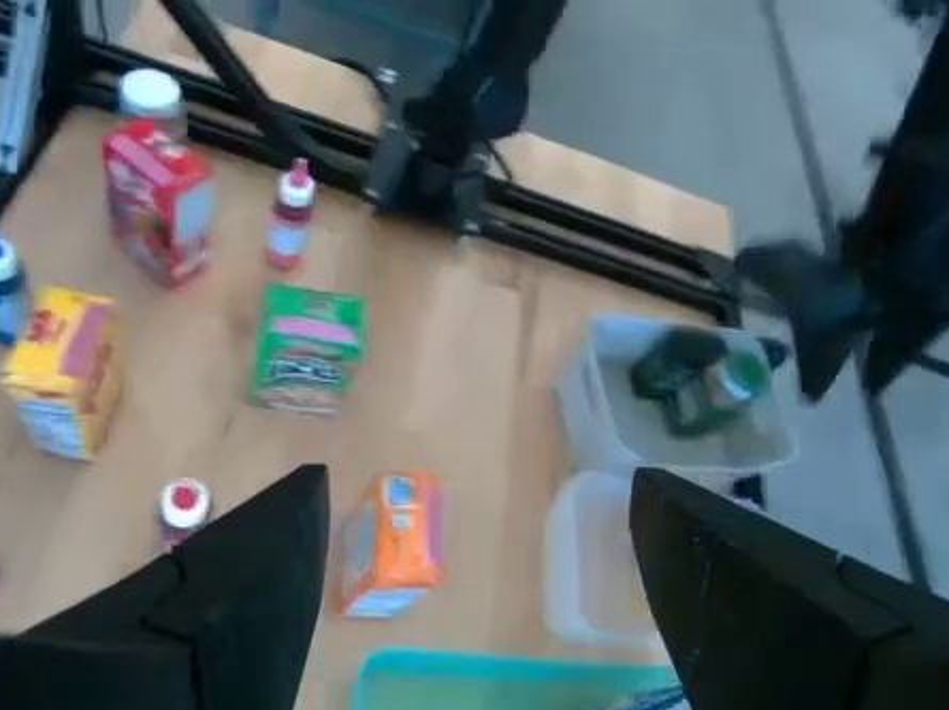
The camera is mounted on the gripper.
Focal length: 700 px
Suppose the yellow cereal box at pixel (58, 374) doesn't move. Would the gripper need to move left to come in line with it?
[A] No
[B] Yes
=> [B]
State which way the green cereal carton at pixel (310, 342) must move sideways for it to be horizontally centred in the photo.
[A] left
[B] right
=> [B]
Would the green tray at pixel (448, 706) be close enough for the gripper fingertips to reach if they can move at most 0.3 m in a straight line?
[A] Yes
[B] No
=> [B]
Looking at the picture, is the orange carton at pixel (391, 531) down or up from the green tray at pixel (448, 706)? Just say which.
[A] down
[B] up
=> [B]
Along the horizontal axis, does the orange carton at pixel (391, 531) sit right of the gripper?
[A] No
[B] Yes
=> [A]
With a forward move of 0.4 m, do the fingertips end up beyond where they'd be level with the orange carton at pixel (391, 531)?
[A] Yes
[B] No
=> [A]
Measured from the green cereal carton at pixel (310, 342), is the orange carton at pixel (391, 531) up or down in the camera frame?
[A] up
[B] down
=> [B]
